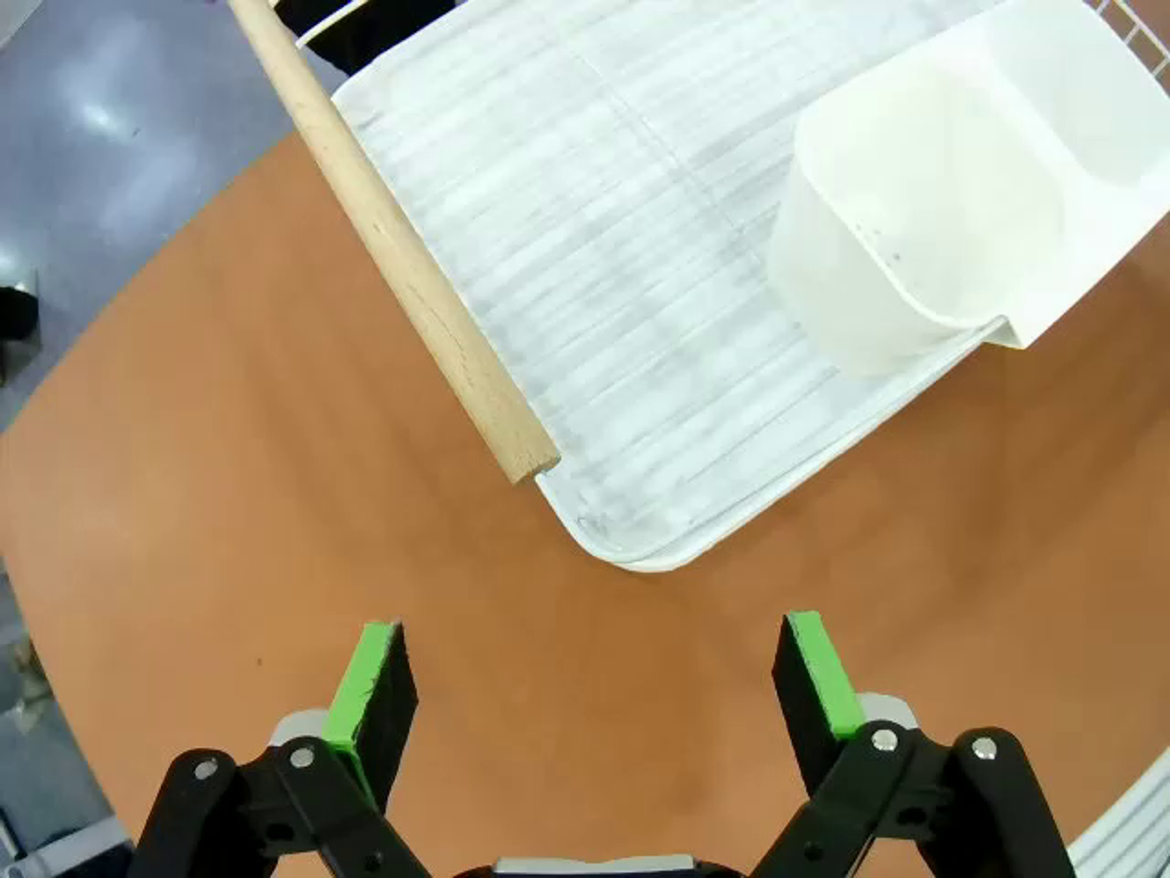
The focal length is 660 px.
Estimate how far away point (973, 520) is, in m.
0.270
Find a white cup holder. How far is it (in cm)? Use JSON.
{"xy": [924, 200], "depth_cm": 14.0}
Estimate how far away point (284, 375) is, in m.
0.324
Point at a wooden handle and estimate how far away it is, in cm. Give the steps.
Location: (403, 256)
Opposite edges: (366, 248), (408, 221)
Size in the image = sqrt((408 - 366)^2 + (248 - 221)^2) = 50 px
Real size: about 1.4 cm
Depth = focal length * real size / size in the image = 660 * 1.4 / 50 = 18.5 cm
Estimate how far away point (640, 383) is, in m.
0.297
